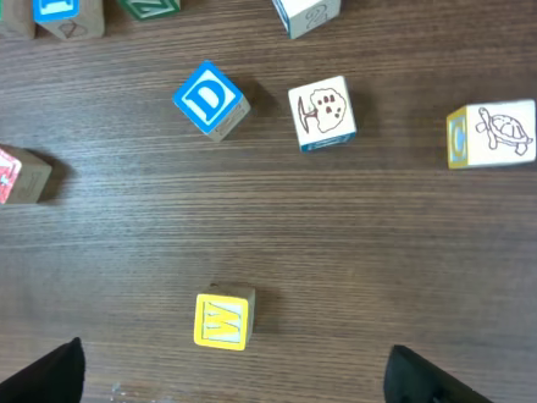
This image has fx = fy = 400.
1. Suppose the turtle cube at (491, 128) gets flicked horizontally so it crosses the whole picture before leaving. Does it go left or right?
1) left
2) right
1) left
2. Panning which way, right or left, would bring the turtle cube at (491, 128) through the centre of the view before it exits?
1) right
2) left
1) right
